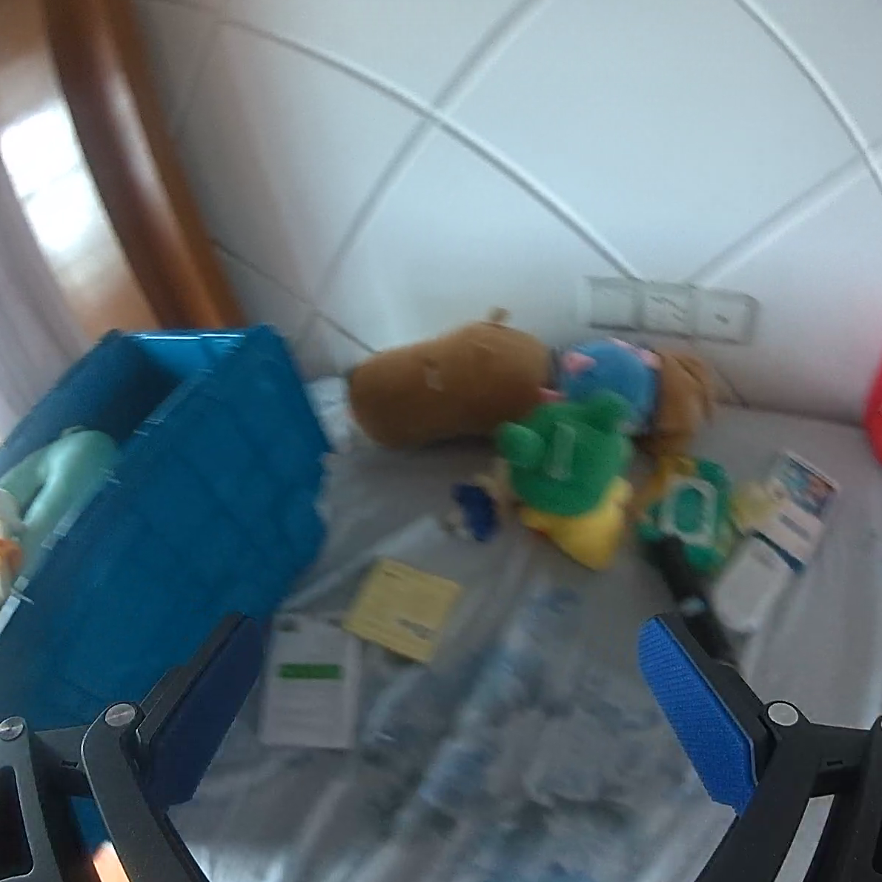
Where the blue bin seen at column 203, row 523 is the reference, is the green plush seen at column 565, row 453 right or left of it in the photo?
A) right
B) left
A) right
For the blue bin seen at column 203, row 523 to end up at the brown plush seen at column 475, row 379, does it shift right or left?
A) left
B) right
B) right
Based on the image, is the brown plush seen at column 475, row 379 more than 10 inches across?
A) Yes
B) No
B) No
